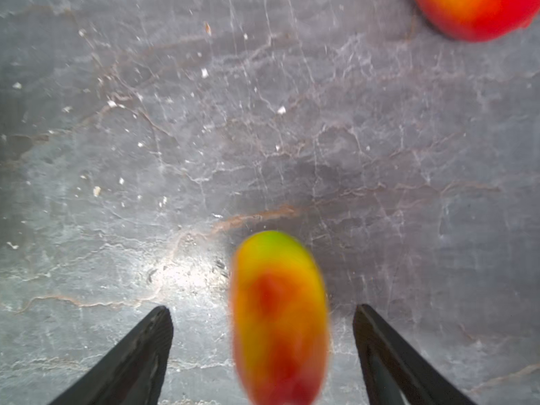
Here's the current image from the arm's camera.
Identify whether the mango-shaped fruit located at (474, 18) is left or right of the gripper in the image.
right

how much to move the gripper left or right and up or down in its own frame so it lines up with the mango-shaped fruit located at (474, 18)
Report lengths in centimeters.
9.4 cm right; 10.5 cm up

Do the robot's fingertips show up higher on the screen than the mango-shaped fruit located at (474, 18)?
no

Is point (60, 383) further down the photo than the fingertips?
yes

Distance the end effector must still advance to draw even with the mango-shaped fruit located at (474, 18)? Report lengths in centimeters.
about 5.8 cm

